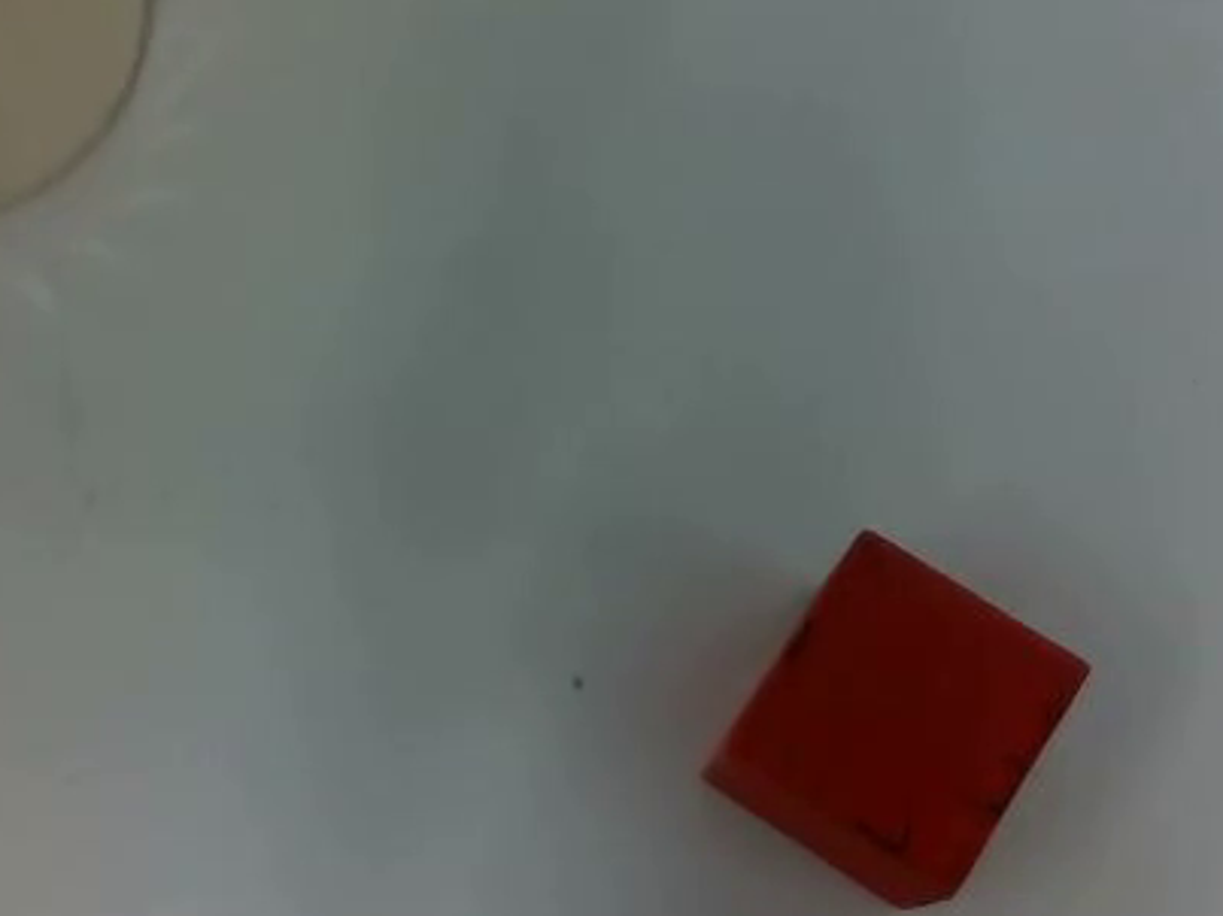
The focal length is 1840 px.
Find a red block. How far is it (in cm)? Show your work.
Position in the image: (890, 738)
Endpoints: (783, 654), (1012, 797)
Span in pixels = √((1012 - 783)² + (797 - 654)²) = 270 px
Actual span ≈ 4.8 cm
Distance from the camera = focal length × actual span / span in pixels = 1840 × 4.8 / 270 = 32.7 cm
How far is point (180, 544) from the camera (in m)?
0.405
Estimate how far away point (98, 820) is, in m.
0.391
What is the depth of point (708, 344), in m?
0.412
